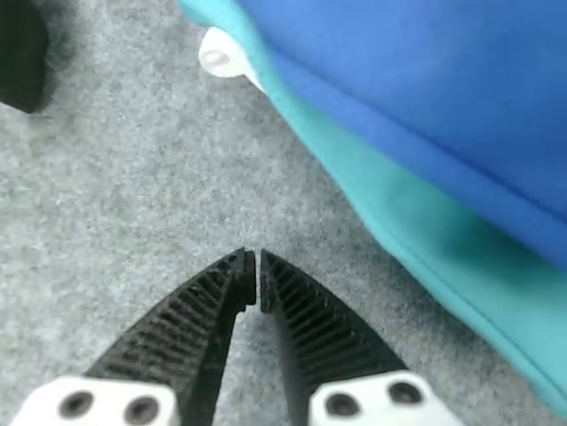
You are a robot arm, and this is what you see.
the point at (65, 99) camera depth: 0.136 metres
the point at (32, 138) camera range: 0.135 metres
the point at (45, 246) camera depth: 0.133 metres
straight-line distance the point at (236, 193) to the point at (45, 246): 0.065 metres
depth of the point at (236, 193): 0.134 metres
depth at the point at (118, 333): 0.131 metres
